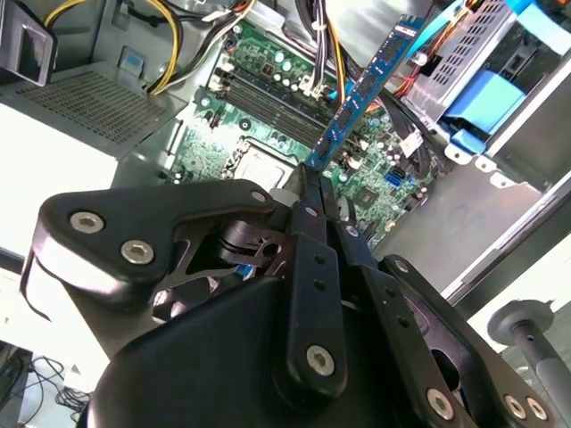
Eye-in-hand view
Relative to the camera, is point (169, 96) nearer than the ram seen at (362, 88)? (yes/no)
no
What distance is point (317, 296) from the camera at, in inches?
3.1 in
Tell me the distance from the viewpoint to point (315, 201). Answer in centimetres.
14.3 cm
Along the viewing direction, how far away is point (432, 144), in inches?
11.4 in
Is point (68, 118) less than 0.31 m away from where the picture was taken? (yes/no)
yes
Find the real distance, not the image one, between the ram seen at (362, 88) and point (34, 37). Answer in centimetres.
17.9 cm
